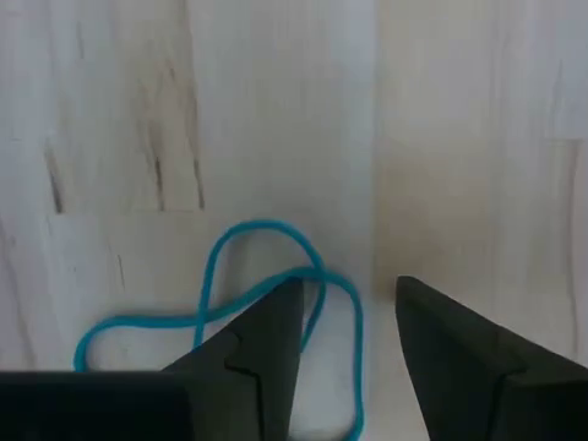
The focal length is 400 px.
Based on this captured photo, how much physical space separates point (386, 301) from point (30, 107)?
10.0 cm

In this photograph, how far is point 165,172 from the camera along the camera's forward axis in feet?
0.325

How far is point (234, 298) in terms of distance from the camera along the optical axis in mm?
107

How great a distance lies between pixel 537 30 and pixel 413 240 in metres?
0.057

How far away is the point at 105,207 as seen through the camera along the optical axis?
0.332 ft

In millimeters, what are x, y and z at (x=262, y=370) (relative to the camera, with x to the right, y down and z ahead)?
(-5, 23, 61)

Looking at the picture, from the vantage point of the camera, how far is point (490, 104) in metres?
0.094

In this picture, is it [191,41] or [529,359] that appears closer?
[529,359]

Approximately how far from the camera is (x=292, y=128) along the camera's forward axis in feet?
0.315

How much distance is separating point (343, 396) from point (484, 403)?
6.0 cm

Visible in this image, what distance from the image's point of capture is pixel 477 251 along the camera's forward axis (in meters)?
0.103

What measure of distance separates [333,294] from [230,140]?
0.157ft

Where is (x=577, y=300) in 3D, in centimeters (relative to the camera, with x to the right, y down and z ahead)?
(7.9, 2.2, 10.7)

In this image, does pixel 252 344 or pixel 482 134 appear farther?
pixel 482 134

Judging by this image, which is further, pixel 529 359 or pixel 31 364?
pixel 31 364

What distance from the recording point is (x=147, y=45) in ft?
0.302

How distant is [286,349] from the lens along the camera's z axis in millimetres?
79
